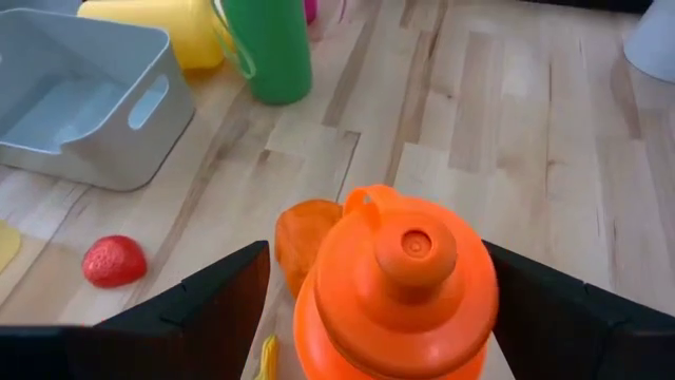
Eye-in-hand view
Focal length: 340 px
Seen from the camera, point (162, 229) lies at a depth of 29 centimeters.
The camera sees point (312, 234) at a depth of 22 centimeters.
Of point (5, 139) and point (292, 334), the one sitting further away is point (5, 139).
